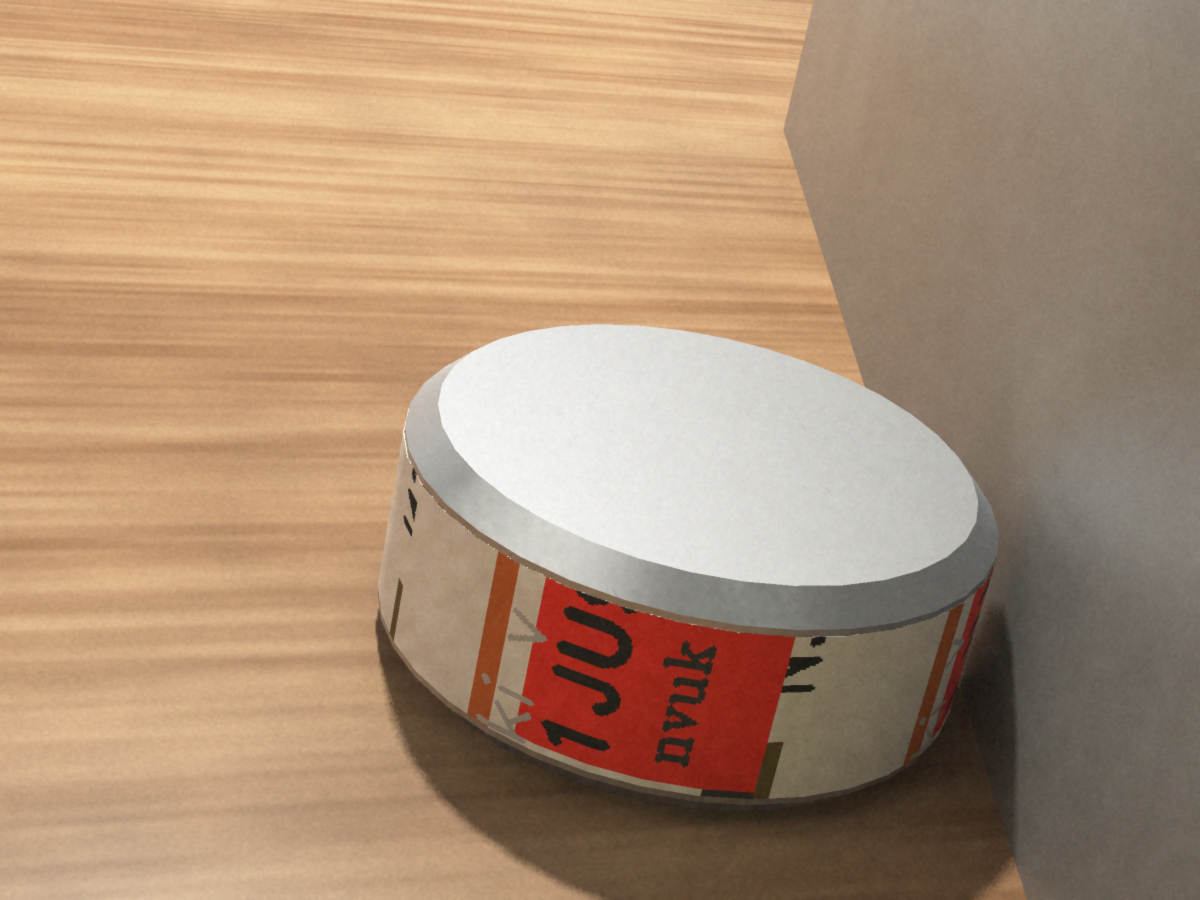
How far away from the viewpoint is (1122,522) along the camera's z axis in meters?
0.27

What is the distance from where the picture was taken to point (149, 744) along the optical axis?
11.03 inches

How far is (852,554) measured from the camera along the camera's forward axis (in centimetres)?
28.7

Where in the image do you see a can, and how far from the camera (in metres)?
[682, 565], 0.275 metres

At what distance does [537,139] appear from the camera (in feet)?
1.71

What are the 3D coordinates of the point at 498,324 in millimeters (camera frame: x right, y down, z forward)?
(-19, -24, 420)

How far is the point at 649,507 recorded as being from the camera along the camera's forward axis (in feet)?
0.94

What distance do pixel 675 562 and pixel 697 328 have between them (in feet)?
0.55

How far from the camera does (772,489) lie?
299mm

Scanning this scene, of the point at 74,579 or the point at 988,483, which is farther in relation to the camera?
the point at 988,483

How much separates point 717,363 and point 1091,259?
6.1 centimetres

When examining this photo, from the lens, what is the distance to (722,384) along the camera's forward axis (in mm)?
327

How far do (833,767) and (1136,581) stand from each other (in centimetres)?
4.9

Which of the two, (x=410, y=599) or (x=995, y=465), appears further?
(x=995, y=465)

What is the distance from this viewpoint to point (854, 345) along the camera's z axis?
44.1cm

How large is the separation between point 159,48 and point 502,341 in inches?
9.34

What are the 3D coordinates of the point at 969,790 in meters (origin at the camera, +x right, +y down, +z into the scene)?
(0.052, 0.047, 0.306)

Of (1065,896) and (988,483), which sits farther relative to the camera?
(988,483)
